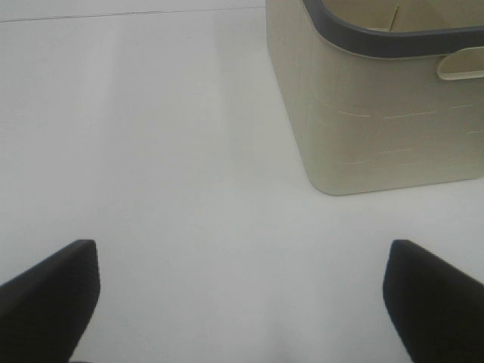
In the gripper's forward direction, the gap from the tips to the beige bin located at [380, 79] measures 18.2 centimeters.
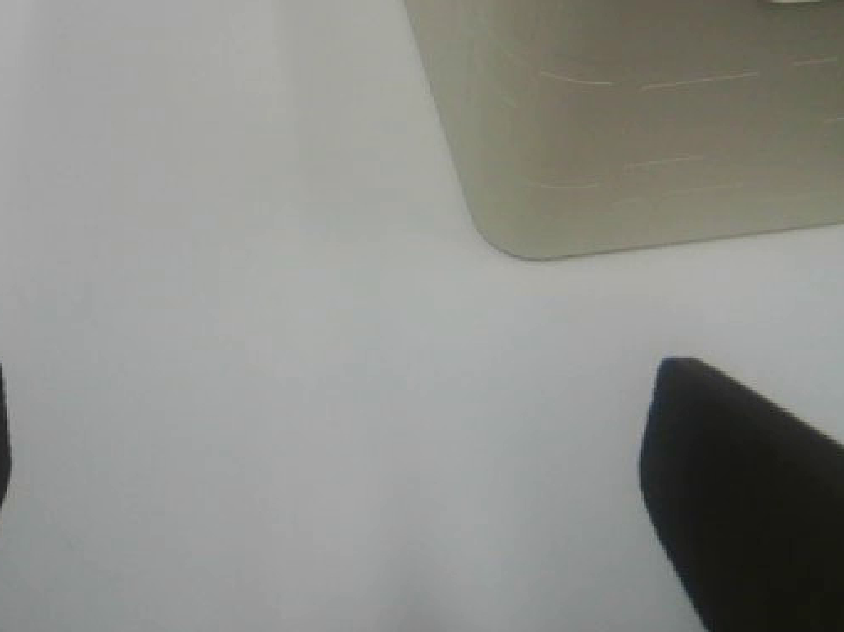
In the gripper's forward direction, the gap from the tips to the beige bin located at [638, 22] measures 18.8 centimeters.
